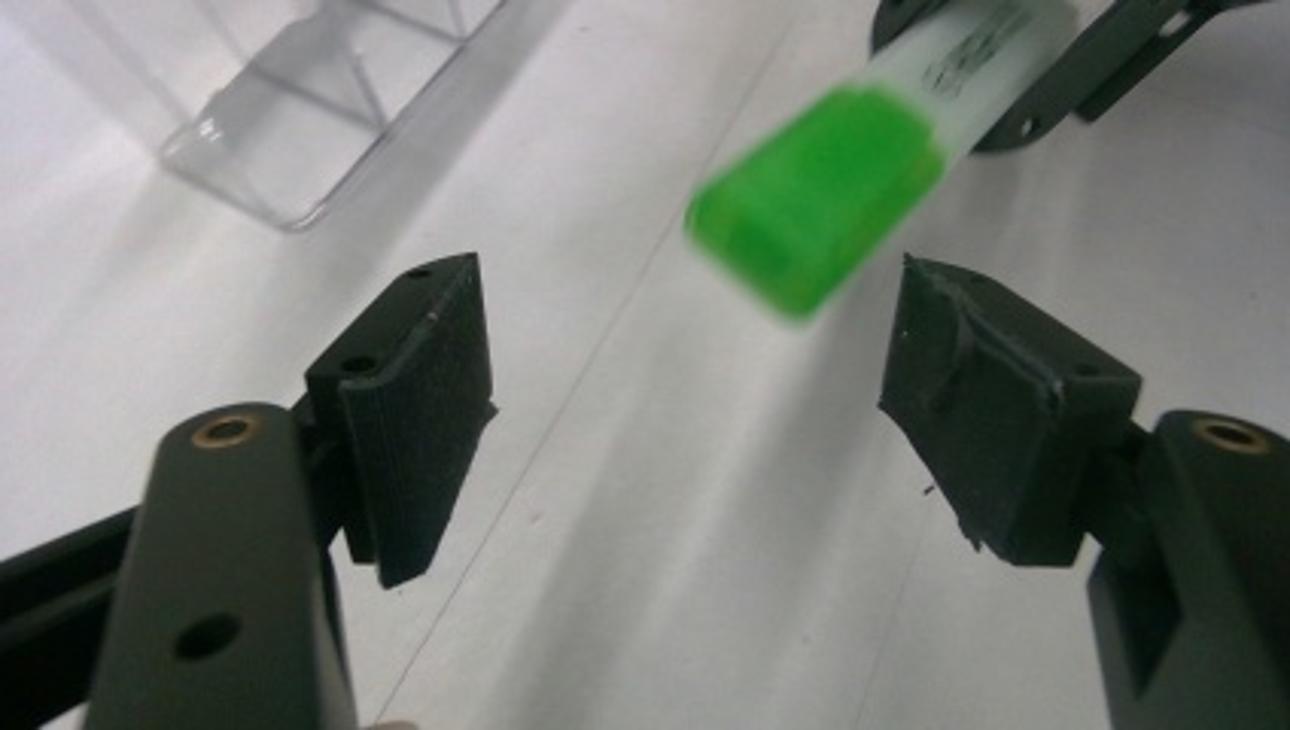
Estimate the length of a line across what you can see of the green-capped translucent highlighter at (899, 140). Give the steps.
True size ~ 2.3 cm
Edges: (842, 83), (939, 180)
Size in the image = sqrt((939 - 842)**2 + (180 - 83)**2) = 137 px
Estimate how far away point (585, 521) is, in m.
0.159
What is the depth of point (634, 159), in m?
0.201
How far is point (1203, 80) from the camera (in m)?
0.215
